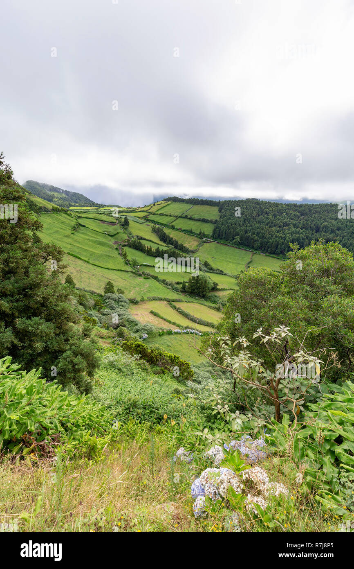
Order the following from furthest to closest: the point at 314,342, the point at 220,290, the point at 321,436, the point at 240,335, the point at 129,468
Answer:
the point at 220,290, the point at 240,335, the point at 314,342, the point at 129,468, the point at 321,436

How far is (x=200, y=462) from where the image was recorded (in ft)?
10.8

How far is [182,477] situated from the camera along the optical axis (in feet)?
9.89

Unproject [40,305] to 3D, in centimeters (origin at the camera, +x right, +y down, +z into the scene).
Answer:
(-497, 77, 783)

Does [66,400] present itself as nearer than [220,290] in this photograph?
Yes

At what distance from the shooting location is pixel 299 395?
3631mm

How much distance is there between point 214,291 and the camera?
242 feet

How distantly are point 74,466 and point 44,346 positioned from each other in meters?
5.27

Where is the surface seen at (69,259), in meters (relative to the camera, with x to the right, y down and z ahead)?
(-30.15, -6.92, 60.28)

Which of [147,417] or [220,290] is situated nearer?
[147,417]

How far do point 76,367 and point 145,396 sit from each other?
279 cm

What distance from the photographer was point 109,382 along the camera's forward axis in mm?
12055

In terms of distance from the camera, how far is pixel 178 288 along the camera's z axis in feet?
233

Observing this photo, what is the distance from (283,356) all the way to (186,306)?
168 feet

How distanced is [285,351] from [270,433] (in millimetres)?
4334

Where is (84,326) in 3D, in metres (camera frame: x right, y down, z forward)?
(-4.24, 1.91, 9.82)

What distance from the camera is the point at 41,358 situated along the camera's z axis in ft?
24.5

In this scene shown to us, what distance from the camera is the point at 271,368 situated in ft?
33.3

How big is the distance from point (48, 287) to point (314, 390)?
8.52 m

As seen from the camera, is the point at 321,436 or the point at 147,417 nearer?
the point at 321,436

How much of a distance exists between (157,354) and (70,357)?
15745mm

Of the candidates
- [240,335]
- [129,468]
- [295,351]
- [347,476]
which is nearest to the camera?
[347,476]

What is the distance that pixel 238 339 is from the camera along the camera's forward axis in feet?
15.6
